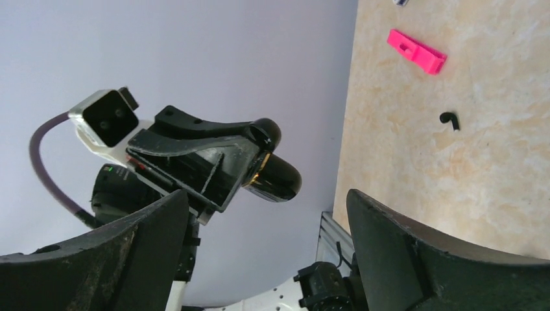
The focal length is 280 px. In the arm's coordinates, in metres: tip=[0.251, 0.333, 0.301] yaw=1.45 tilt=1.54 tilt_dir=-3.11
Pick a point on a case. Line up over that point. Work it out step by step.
Case: pixel (275, 177)
Going straight down, the gripper lands: right of the picture
Gap right in the picture ≈ -0.008 m
Gap up in the picture ≈ 0.015 m
Picture right, in the arm's axes = (cos(yaw), sin(yaw)) = (cos(1.45), sin(1.45)) = (0.121, 0.993)
Picture up, in the arm's axes = (-sin(yaw), cos(yaw)) = (-0.993, 0.121)
Move = gap right * picture right + gap up * picture up = -0.008 * (0.121, 0.993) + 0.015 * (-0.993, 0.121) = (-0.016, -0.006) m
Target = tip + move = (0.251, 0.333) + (-0.016, -0.006) = (0.235, 0.327) m
Distance to move = sqrt((-0.016)^2 + (-0.006)^2) = 0.017 m
Lined up before moving (within 0.02 m)? 0.017 < 0.02, so yes
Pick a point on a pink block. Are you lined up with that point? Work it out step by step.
Pink block: pixel (418, 50)
Going straight down, the gripper lands: right of the picture
Gap right in the picture ≈ -0.094 m
Gap up in the picture ≈ 0.308 m
Picture right, in the arm's axes = (cos(yaw), sin(yaw)) = (cos(1.45), sin(1.45)) = (0.121, 0.993)
Picture up, in the arm's axes = (-sin(yaw), cos(yaw)) = (-0.993, 0.121)
Move = gap right * picture right + gap up * picture up = -0.094 * (0.121, 0.993) + 0.308 * (-0.993, 0.121) = (-0.317, -0.056) m
Target = tip + move = (0.251, 0.333) + (-0.317, -0.056) = (-0.066, 0.277) m
Distance to move = sqrt((-0.317)^2 + (-0.056)^2) = 0.322 m
Lined up (within 0.02 m)? 0.322 >= 0.02, so no
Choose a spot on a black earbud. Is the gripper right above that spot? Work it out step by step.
Black earbud: pixel (445, 117)
Going straight down, the gripper lands: right of the picture
Gap right in the picture ≈ -0.101 m
Gap up in the picture ≈ 0.182 m
Picture right, in the arm's axes = (cos(yaw), sin(yaw)) = (cos(1.45), sin(1.45)) = (0.121, 0.993)
Picture up, in the arm's axes = (-sin(yaw), cos(yaw)) = (-0.993, 0.121)
Move = gap right * picture right + gap up * picture up = -0.101 * (0.121, 0.993) + 0.182 * (-0.993, 0.121) = (-0.193, -0.078) m
Target = tip + move = (0.251, 0.333) + (-0.193, -0.078) = (0.058, 0.255) m
Distance to move = sqrt((-0.193)^2 + (-0.078)^2) = 0.208 m
Lined up (within 0.02 m)? 0.208 >= 0.02, so no
